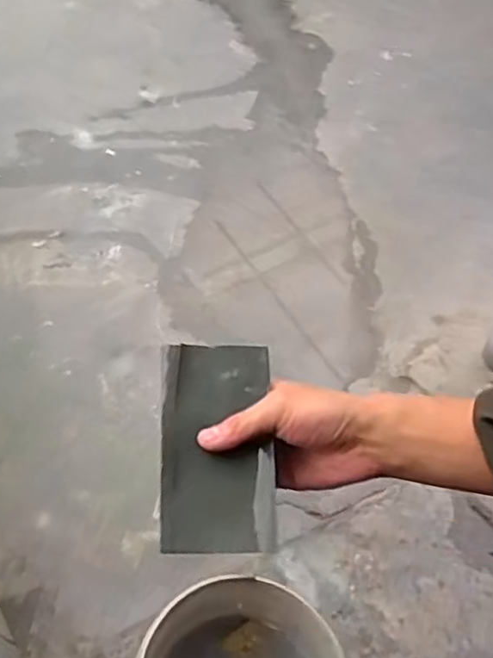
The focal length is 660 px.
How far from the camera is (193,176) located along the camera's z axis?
216.2 centimetres

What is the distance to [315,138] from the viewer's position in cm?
221.0

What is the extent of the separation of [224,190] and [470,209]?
77.2 centimetres

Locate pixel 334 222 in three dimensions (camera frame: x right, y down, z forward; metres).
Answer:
(0.269, -0.334, 2.039)

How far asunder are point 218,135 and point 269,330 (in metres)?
0.832

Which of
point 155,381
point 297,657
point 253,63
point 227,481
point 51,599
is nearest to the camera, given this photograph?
point 227,481

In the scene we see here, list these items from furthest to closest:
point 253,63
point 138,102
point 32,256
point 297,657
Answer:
point 253,63 > point 138,102 > point 32,256 > point 297,657

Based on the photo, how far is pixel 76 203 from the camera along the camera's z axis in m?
2.050

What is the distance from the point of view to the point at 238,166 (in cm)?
223.3

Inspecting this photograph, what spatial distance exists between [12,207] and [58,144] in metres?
0.298

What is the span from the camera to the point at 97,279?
6.149ft

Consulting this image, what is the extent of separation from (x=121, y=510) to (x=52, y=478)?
0.571 ft

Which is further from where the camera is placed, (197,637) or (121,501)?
(121,501)

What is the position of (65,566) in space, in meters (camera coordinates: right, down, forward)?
(-0.390, 0.503, 1.440)

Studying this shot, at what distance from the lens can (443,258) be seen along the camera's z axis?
1.960 metres

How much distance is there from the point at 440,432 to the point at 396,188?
1.785 m

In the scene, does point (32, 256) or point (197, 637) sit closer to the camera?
point (197, 637)

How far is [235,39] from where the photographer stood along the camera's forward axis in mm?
2637

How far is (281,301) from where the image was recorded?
1882mm

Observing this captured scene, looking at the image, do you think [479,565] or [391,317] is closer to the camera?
[479,565]

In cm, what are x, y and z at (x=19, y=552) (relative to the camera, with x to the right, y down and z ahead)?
(-49.0, 47.5, 143.2)

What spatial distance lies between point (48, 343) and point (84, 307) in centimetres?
14.3

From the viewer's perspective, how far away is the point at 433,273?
1.931 metres
